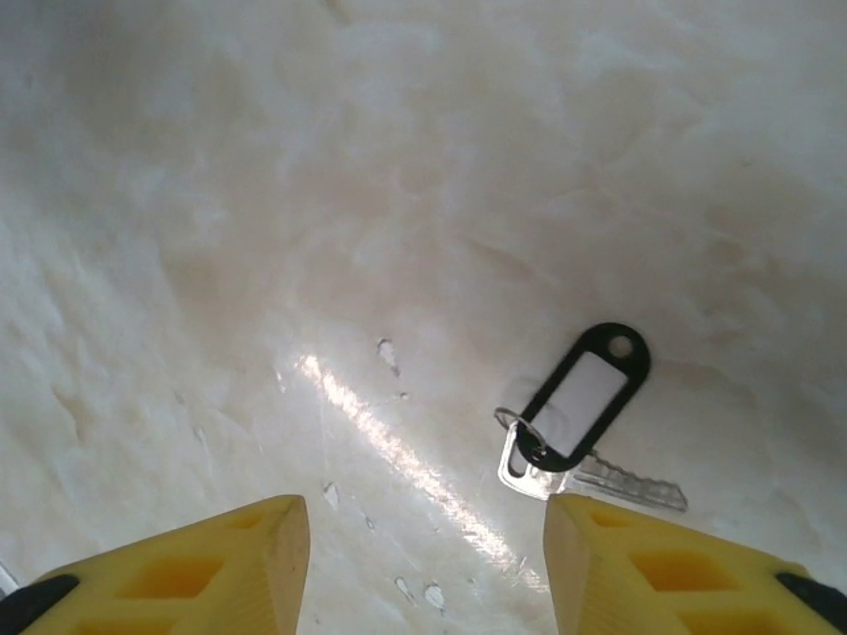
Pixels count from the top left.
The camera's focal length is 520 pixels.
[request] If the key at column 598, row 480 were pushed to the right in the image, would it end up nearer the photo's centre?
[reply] No.
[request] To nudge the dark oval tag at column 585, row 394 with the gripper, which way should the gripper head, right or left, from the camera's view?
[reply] Right.
